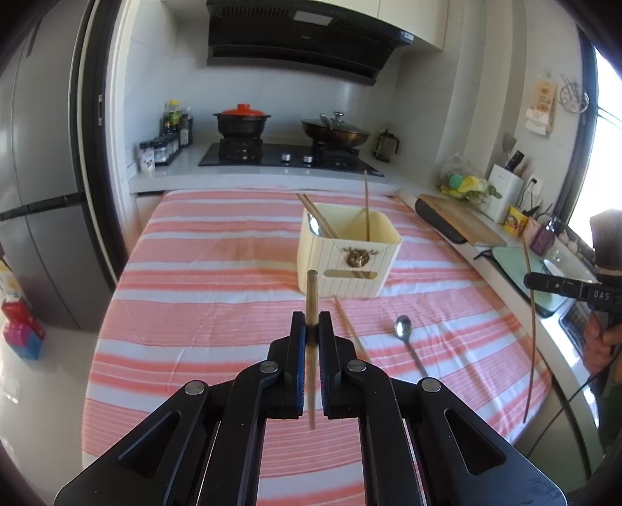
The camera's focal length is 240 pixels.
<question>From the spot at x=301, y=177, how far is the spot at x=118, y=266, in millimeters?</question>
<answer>~774 millimeters</answer>
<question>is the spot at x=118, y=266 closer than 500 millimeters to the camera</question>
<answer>No</answer>
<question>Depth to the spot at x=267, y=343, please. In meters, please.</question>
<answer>~0.334 meters</answer>
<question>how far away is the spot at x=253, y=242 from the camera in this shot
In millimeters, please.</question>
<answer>~525 millimeters</answer>
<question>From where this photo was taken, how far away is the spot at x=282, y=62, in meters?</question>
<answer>~0.880 meters</answer>
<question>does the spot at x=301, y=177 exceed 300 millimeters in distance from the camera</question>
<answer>Yes</answer>
